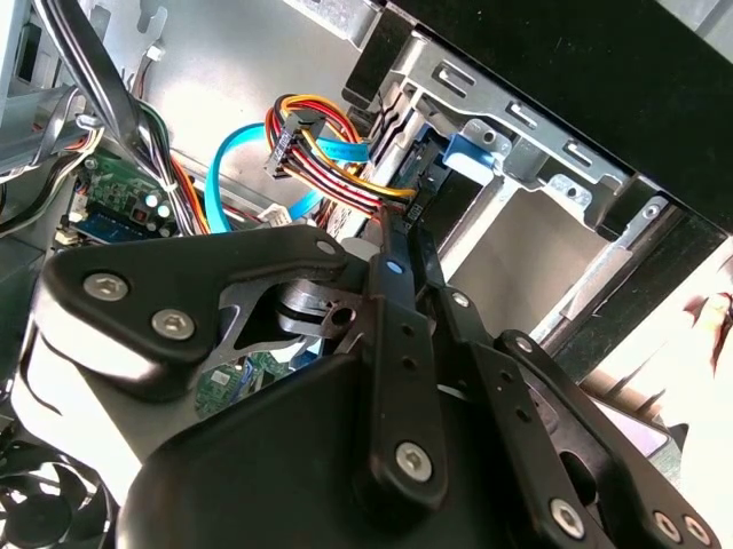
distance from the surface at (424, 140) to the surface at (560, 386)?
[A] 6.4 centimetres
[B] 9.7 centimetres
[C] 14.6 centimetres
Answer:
[B] 9.7 centimetres
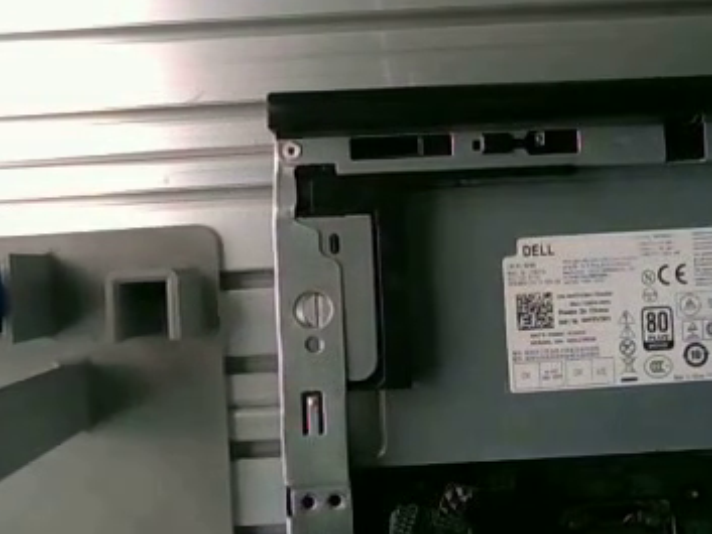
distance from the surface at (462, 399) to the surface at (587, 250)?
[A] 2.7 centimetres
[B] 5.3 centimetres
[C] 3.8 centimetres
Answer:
[B] 5.3 centimetres
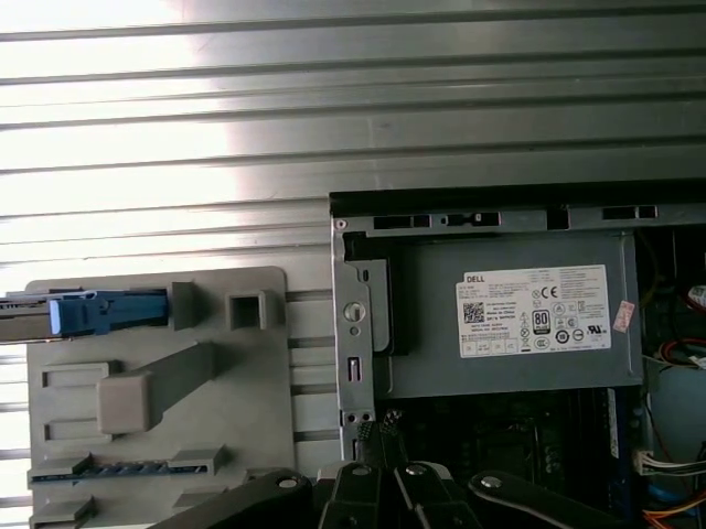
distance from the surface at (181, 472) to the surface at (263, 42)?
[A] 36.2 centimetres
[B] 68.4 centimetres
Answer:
[A] 36.2 centimetres
